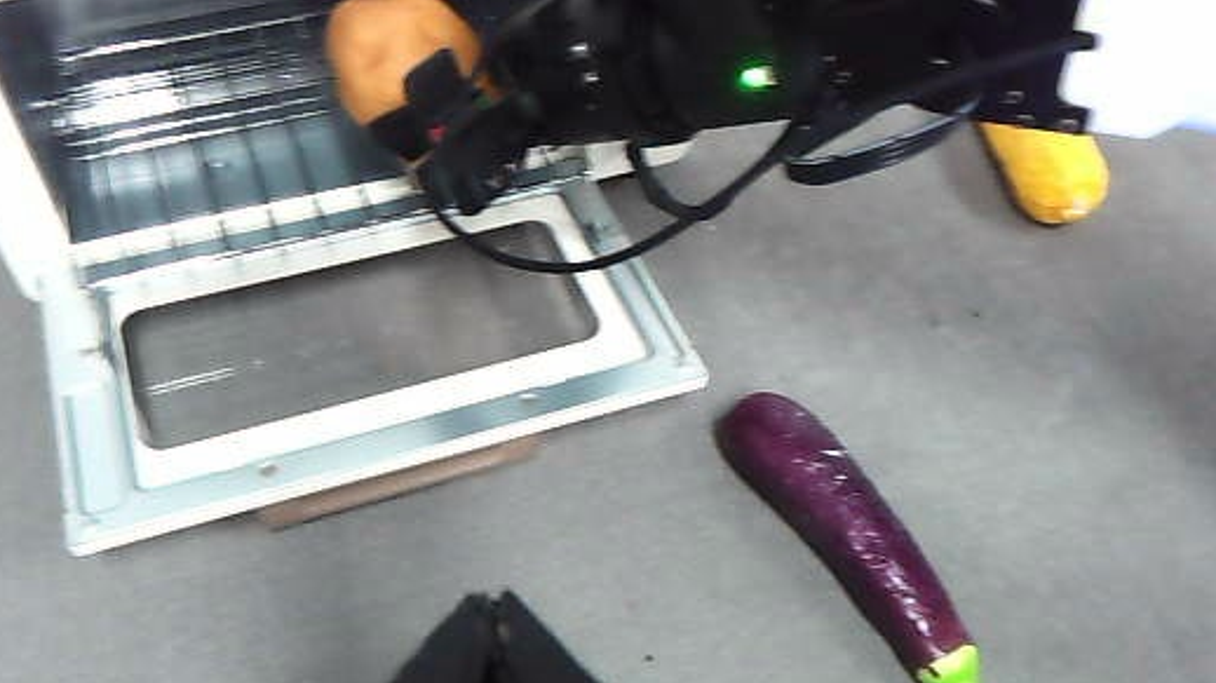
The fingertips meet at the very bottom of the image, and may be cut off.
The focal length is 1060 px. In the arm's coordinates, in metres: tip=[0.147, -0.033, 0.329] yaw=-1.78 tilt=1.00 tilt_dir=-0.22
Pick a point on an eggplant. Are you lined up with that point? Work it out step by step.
Eggplant: pixel (778, 444)
Where the gripper would land if lowered vertically: below the picture
Gap right in the picture ~ 0.135 m
Gap up in the picture ~ 0.226 m
Picture right, in the arm's axes = (cos(yaw), sin(yaw)) = (cos(-1.78), sin(-1.78)) = (-0.208, -0.978)
Picture up, in the arm's axes = (-sin(yaw), cos(yaw)) = (0.978, -0.208)
Move = gap right * picture right + gap up * picture up = 0.135 * (-0.208, -0.978) + 0.226 * (0.978, -0.208) = (0.193, -0.179) m
Goal = tip + move = (0.147, -0.033) + (0.193, -0.179) = (0.340, -0.212) m
Distance to move = sqrt(0.193**2 + (-0.179)**2) = 0.263 m
Lined up (within 0.02 m)? 0.263 >= 0.02, so no
